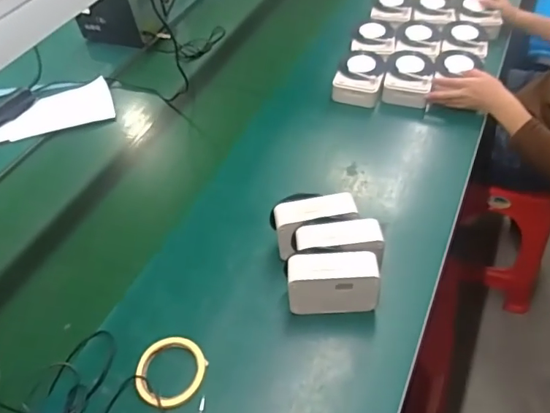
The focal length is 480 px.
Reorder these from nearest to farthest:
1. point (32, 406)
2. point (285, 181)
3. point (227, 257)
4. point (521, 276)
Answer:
point (32, 406), point (227, 257), point (285, 181), point (521, 276)

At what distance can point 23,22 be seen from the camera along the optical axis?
482 mm

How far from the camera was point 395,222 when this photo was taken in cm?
80.9

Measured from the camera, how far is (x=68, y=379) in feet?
2.221

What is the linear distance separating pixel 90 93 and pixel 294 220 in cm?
66.1

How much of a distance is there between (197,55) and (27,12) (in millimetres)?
737

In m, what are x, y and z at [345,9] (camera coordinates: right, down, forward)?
(0.177, -0.496, 1.187)

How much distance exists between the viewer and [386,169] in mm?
882

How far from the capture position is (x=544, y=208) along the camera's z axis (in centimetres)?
114.7

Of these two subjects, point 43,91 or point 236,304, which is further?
point 43,91

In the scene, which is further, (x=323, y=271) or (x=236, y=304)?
(x=236, y=304)

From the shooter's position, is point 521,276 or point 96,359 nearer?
point 96,359

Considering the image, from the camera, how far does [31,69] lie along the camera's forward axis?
1.112 metres

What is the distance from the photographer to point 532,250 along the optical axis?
4.096ft

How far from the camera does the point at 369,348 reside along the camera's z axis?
67.3 centimetres

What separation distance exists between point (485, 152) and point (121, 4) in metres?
0.941

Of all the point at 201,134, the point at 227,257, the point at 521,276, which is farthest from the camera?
the point at 521,276

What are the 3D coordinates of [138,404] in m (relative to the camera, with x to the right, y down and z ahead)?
(-0.181, 0.264, 0.646)

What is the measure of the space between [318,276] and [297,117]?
0.458 m

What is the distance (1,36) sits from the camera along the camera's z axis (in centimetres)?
46.6

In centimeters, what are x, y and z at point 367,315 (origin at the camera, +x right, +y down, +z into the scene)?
(13.9, 16.3, 70.7)

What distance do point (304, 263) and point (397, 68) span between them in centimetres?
54.4

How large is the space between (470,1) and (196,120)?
2.393 feet
